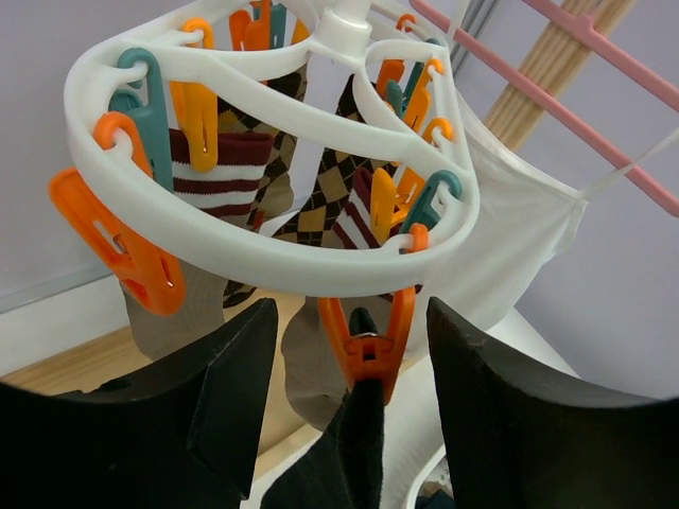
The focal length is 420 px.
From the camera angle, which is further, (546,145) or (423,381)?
(546,145)

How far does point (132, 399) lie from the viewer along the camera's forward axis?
0.060 metres

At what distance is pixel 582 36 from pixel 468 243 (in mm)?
234

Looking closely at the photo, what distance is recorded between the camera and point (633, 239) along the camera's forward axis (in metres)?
0.666

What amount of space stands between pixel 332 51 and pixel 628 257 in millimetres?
695

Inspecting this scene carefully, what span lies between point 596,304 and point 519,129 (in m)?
0.479

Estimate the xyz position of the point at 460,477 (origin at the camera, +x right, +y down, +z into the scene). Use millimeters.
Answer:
(29, 55, 101)

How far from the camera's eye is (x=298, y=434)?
499mm

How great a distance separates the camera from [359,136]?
0.467 ft

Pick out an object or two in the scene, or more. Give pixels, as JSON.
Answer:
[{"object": "orange clip", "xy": [366, 344]}]

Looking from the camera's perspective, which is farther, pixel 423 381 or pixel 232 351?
pixel 423 381

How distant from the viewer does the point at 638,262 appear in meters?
0.672

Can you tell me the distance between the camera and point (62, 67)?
0.389m

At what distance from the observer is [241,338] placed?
0.105 meters

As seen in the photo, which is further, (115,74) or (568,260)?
(568,260)

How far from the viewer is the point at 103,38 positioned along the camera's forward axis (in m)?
0.394

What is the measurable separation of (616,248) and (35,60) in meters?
0.819

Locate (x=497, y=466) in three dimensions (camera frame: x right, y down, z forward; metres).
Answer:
(0.028, 0.039, 0.075)
